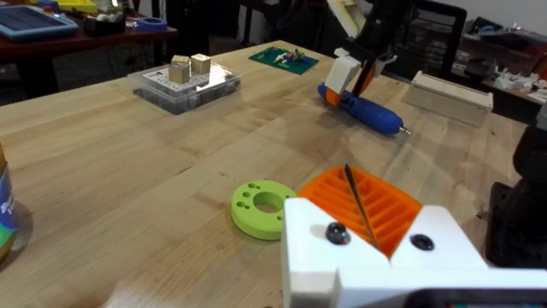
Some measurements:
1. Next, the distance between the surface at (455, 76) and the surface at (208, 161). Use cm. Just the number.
141.5
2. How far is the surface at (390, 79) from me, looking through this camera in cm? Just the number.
92.0
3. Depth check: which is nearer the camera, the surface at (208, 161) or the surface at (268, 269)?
surface at (268, 269)
